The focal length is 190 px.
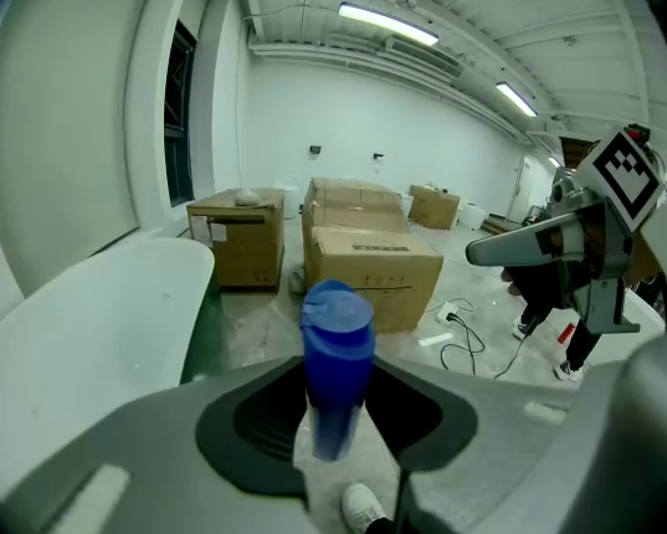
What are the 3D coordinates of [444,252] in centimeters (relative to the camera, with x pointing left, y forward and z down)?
(-129.3, 201.5, -16.5)

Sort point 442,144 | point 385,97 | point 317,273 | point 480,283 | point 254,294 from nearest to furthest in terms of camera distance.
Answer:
point 317,273, point 254,294, point 480,283, point 385,97, point 442,144

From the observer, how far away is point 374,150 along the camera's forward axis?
281.0 cm

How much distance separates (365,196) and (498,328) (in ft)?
3.958

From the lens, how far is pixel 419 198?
118.61 inches

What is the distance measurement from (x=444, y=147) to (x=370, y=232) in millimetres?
3550

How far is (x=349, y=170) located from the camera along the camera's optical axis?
9.537 feet

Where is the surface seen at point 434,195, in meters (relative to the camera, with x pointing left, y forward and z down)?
(-1.636, 2.735, -1.159)

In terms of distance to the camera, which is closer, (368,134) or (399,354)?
(399,354)

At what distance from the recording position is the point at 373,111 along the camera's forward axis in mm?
2476

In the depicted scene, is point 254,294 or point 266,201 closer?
point 266,201

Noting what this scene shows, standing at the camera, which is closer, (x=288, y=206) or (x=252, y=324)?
(x=252, y=324)

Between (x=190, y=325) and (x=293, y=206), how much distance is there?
8.157 ft

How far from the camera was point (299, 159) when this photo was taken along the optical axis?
2.656m

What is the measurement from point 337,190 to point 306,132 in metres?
2.269

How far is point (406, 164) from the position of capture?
3017 millimetres

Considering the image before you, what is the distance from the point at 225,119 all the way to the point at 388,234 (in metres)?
1.938

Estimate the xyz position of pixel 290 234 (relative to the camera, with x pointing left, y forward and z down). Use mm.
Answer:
(481, 2028, -365)

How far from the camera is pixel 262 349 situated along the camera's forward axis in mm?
752

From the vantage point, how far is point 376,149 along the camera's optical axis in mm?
2809

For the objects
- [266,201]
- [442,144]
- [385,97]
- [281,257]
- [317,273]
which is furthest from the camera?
[442,144]

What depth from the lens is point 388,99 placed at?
7.907 feet

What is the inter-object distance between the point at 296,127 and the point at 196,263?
2.903 m
